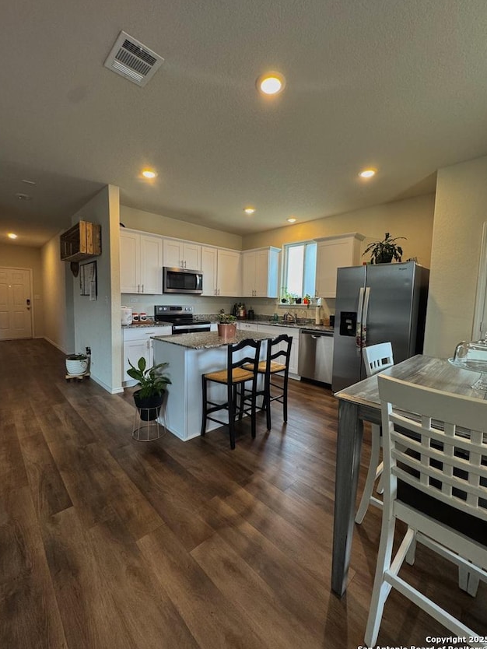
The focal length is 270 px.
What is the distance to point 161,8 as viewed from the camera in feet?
4.46

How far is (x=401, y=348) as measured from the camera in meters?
3.22

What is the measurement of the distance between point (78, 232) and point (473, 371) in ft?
15.2

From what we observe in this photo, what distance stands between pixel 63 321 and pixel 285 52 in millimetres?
6760

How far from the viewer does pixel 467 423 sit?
0.77 m

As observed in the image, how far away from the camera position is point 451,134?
2350 mm

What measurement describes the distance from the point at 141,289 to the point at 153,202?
1402 millimetres

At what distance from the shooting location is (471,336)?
2.82 m

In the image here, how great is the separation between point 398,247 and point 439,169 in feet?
3.61

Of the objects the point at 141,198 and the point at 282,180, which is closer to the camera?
the point at 282,180

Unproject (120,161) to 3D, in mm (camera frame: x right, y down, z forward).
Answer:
(-1377, -1821, 2947)

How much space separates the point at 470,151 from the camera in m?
2.60

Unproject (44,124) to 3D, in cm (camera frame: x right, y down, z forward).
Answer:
(-176, -177, 233)

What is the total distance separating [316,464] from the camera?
7.22ft

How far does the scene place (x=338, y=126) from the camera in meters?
2.27

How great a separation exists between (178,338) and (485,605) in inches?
103

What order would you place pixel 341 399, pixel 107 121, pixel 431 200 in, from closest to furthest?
pixel 341 399 < pixel 107 121 < pixel 431 200

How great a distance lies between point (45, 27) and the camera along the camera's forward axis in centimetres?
148

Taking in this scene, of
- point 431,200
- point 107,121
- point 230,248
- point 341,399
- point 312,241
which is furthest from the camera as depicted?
point 230,248

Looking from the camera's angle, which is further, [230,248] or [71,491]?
[230,248]

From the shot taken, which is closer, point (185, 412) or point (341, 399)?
point (341, 399)

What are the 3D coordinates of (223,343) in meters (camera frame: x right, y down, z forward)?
(-0.19, 0.18, 2.48)

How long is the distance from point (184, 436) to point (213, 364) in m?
0.73
